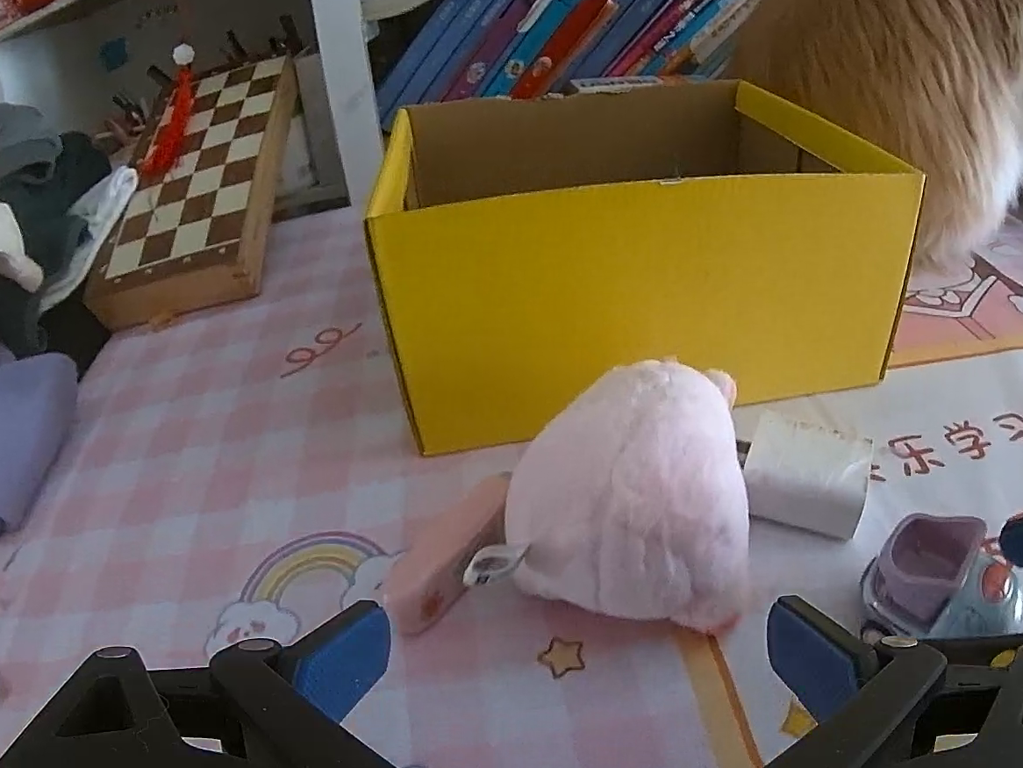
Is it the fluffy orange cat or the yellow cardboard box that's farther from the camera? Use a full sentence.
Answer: Comparing the fluffy orange cat with the yellow cardboard box, the object at greater depth is the fluffy orange cat.
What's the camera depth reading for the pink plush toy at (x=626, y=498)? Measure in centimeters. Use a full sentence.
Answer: The camera's distance to the pink plush toy at (x=626, y=498) comes out to 18.0 centimeters.
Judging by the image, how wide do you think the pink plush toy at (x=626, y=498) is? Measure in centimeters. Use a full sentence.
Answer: The width of the pink plush toy at (x=626, y=498) is 7.3 centimeters.
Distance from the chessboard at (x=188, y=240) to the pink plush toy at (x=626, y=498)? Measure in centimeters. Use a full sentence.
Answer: The segment joining the pink plush toy at (x=626, y=498) and the chessboard at (x=188, y=240) has a length of 40.5 centimeters.
